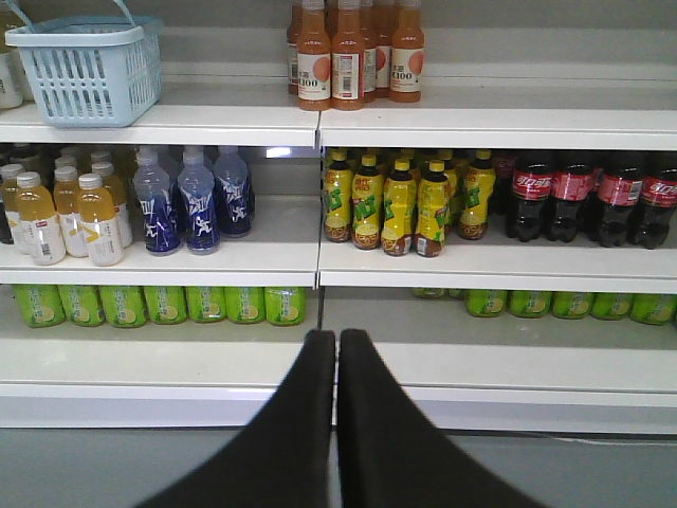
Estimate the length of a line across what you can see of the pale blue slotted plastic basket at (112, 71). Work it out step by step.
Actual span ≈ 24.2 cm
Endpoints: (26, 71), (160, 71)
Span in the image = 160 - 26 = 134 px
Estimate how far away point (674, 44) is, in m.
1.161
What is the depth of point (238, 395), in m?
1.132
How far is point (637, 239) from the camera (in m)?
1.151
